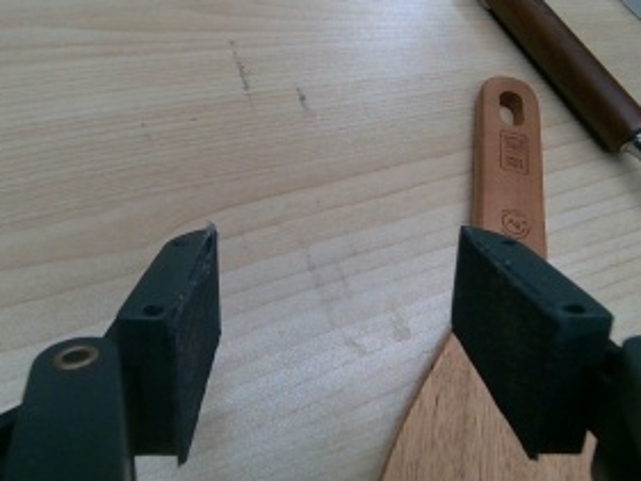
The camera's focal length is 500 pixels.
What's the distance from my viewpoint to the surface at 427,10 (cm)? Approximately 24.4 cm
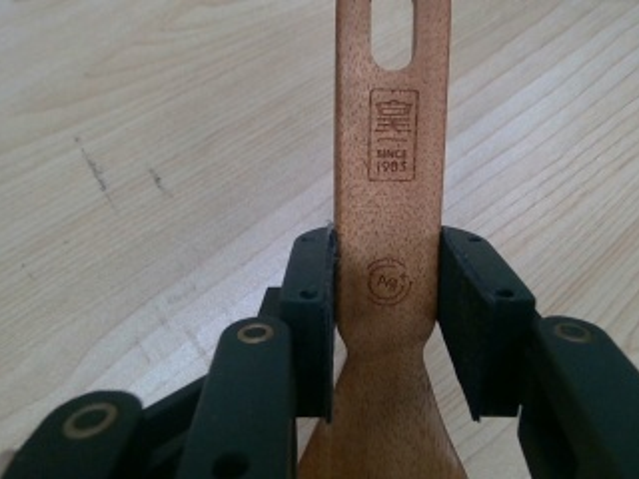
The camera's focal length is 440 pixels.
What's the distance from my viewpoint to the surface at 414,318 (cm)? Approximately 9.2 cm
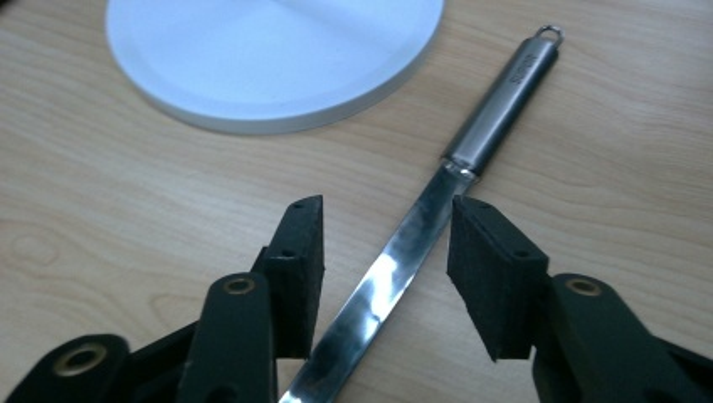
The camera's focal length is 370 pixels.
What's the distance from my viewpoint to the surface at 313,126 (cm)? Approximately 19.3 cm
